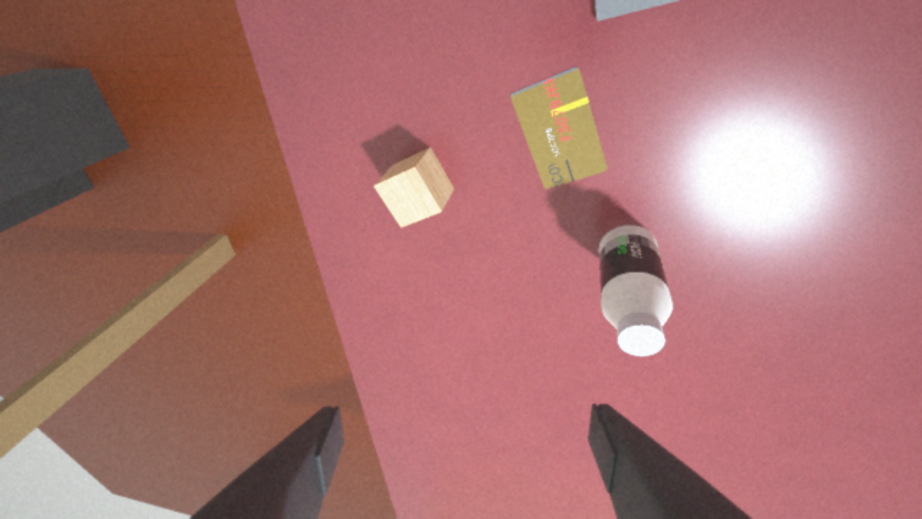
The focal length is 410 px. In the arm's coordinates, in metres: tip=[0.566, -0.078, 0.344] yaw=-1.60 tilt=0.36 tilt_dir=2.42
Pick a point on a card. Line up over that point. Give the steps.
Card: at (559, 129)
Spot straight below the gripper: (539, 130)
Error right in the picture ≈ 0.016 m
Error up in the picture ≈ 0.002 m
Picture right, in the arm's axes = (cos(yaw), sin(yaw)) = (cos(-1.60), sin(-1.60)) = (-0.029, -1.000)
Picture up, in the arm's axes = (-sin(yaw), cos(yaw)) = (1.000, -0.029)
Move = error right × picture right + error up × picture up = 0.016 × (-0.029, -1.000) + 0.002 × (1.000, -0.029) = (0.002, -0.016) m
Goal = tip + move = (0.566, -0.078) + (0.002, -0.016) = (0.568, -0.094) m
Length of the move = √(0.002² + (-0.016)²) = 0.016 m
Lined up to begin with (within 0.02 m)? 0.016 < 0.02, so yes
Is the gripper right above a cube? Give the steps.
Cube: at (415, 188)
Spot straight below the gripper: (539, 130)
Error right in the picture ≈ -0.094 m
Error up in the picture ≈ -0.040 m
Picture right, in the arm's axes = (cos(yaw), sin(yaw)) = (cos(-1.60), sin(-1.60)) = (-0.029, -1.000)
Picture up, in the arm's axes = (-sin(yaw), cos(yaw)) = (1.000, -0.029)
Move = error right × picture right + error up × picture up = -0.094 × (-0.029, -1.000) + (-0.040) × (1.000, -0.029) = (-0.037, 0.095) m
Goal = tip + move = (0.566, -0.078) + (-0.037, 0.095) = (0.529, 0.017) m
Length of the move = √((-0.037)² + 0.095²) = 0.102 m
Lined up (within 0.02 m)? 0.102 ≥ 0.02, so no
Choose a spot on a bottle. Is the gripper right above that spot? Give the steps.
Bottle: at (634, 289)
Spot straight below the gripper: (539, 130)
Error right in the picture ≈ 0.084 m
Error up in the picture ≈ -0.083 m
Picture right, in the arm's axes = (cos(yaw), sin(yaw)) = (cos(-1.60), sin(-1.60)) = (-0.029, -1.000)
Picture up, in the arm's axes = (-sin(yaw), cos(yaw)) = (1.000, -0.029)
Move = error right × picture right + error up × picture up = 0.084 × (-0.029, -1.000) + (-0.083) × (1.000, -0.029) = (-0.085, -0.082) m
Goal = tip + move = (0.566, -0.078) + (-0.085, -0.082) = (0.481, -0.160) m
Length of the move = √((-0.085)² + (-0.082)²) = 0.118 m
Lined up (within 0.02 m)? 0.118 ≥ 0.02, so no
